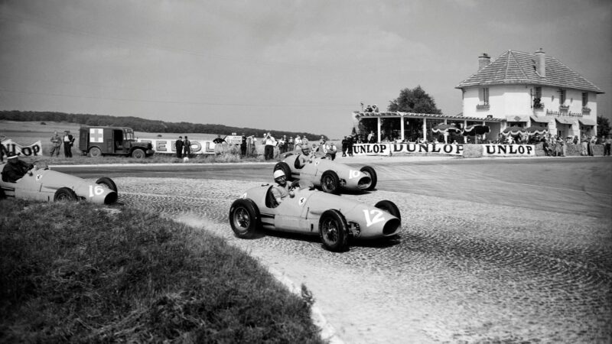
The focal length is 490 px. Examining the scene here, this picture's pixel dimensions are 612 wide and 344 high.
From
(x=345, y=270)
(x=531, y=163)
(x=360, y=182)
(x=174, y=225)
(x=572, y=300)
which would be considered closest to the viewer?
(x=572, y=300)

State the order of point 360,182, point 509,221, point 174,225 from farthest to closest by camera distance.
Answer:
point 360,182
point 509,221
point 174,225

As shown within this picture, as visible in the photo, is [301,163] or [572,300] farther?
[301,163]

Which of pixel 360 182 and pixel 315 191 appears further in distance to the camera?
pixel 360 182

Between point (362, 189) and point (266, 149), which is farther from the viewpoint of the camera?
point (266, 149)

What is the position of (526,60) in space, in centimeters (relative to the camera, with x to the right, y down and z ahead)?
(2383, -1202, 5325)

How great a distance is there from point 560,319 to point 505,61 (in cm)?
5223

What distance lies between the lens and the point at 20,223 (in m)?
7.79

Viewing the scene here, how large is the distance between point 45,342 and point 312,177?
10.4 m

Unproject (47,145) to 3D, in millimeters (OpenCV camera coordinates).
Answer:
(-19627, -2000, 37375)

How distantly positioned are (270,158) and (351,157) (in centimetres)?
668

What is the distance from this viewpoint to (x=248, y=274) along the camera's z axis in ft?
19.9

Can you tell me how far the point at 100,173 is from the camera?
1966 cm

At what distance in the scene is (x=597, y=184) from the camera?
18.1 m

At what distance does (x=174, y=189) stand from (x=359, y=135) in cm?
2635

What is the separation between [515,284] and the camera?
20.7ft

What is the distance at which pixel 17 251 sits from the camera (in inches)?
237

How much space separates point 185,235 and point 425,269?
12.2 feet

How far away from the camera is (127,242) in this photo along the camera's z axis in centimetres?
676

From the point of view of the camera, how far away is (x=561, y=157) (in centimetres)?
3691

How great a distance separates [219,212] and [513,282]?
23.2 ft

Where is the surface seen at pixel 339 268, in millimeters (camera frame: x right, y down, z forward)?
(479, 1394, 7102)

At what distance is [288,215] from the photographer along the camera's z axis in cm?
866
